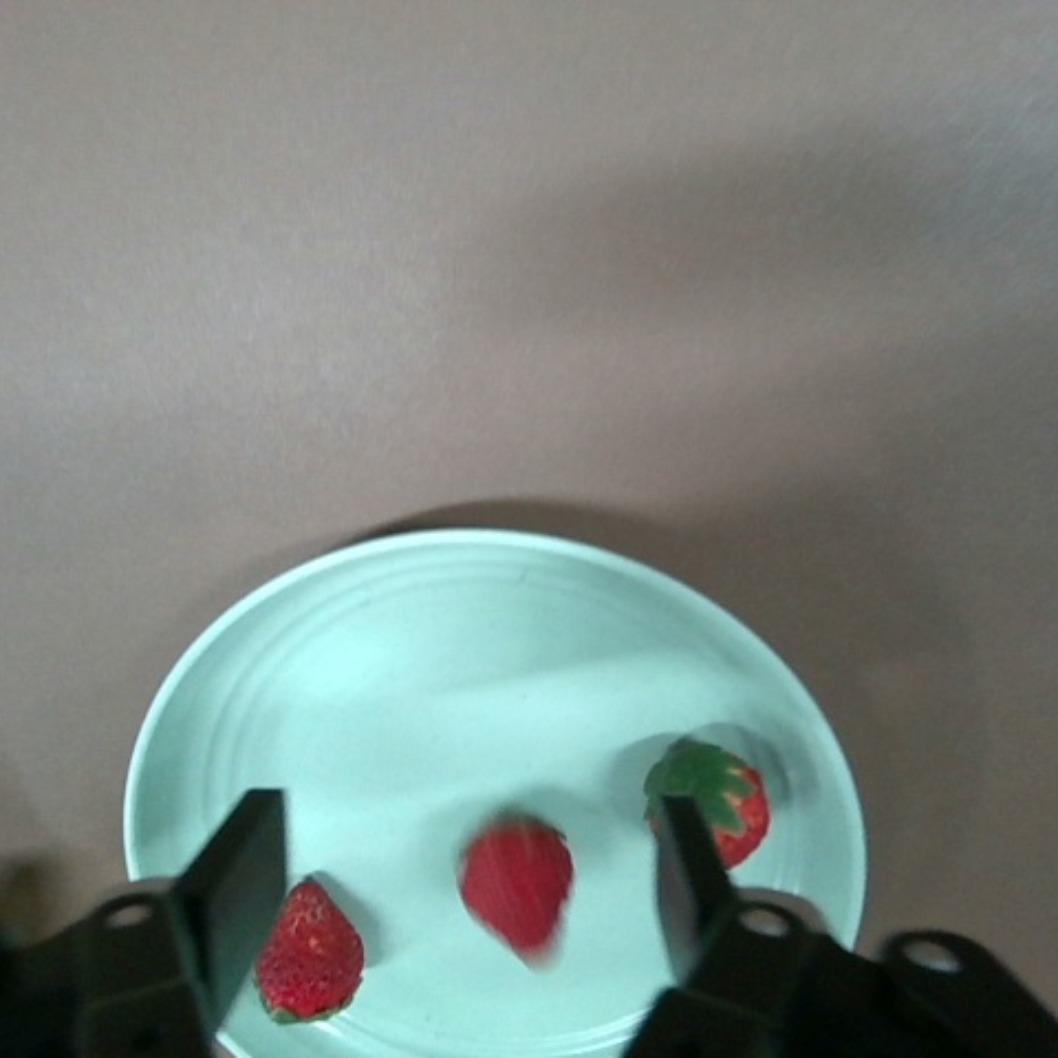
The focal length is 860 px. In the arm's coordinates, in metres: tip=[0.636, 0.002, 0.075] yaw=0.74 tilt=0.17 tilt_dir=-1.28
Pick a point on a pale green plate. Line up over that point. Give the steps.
Pale green plate: pixel (474, 640)
Spot straight below the gripper: (506, 702)
Gap right in the picture ≈ -0.009 m
Gap up in the picture ≈ 0.019 m
Picture right, in the arm's axes = (cos(yaw), sin(yaw)) = (cos(0.74), sin(0.74)) = (0.738, 0.674)
Picture up, in the arm's axes = (-sin(yaw), cos(yaw)) = (-0.674, 0.738)
Move = gap right · picture right + gap up · picture up = -0.009 · (0.738, 0.674) + 0.019 · (-0.674, 0.738) = (-0.019, 0.008) m
New position = tip + move = (0.636, 0.002) + (-0.019, 0.008) = (0.617, 0.010) m
Length of the move = √((-0.019)² + 0.008²) = 0.021 m
Lined up before moving (within 0.02 m)? 0.021 ≥ 0.02, so no
